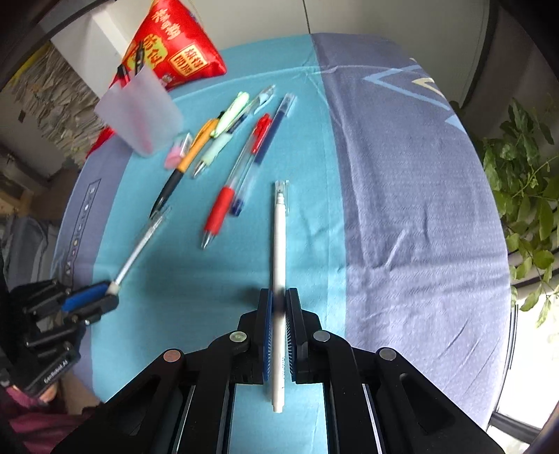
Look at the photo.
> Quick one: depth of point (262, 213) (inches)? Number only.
6.0
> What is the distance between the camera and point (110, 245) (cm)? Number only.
18.0
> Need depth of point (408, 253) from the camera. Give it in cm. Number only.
12.1
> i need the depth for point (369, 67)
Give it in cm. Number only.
18.7
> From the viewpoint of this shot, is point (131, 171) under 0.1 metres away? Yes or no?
No
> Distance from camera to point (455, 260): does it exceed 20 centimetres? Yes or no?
No
